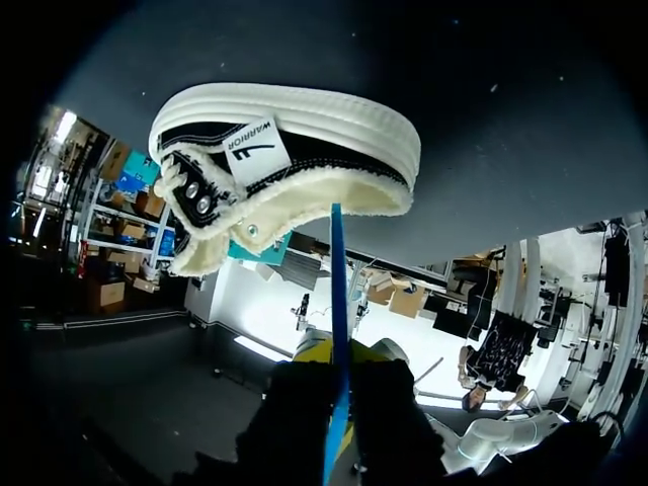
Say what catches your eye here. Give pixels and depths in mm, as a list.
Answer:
- shoe (289,161): 104 mm
- insole (338,295): 104 mm

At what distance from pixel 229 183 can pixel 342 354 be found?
10.8cm

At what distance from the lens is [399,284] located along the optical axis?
162.5 centimetres

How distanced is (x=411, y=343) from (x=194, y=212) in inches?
130.80

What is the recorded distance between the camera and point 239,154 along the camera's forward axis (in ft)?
0.332

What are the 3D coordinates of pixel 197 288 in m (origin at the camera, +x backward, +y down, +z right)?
(-3.341, 0.557, -2.623)

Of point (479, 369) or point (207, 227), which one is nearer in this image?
point (207, 227)

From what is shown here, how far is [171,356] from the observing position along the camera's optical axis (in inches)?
101.30

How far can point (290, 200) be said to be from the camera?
169 mm

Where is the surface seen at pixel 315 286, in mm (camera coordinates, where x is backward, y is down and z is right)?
(-3148, 413, -335)

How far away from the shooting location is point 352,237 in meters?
0.563

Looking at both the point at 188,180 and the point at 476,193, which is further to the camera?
the point at 476,193

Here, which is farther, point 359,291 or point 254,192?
point 359,291

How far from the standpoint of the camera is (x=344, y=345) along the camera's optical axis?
0.090m

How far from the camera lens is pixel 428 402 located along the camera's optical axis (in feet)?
9.504

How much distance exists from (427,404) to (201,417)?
3726mm

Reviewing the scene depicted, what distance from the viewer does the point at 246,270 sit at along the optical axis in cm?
341.7

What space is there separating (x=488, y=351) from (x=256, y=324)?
3367 millimetres
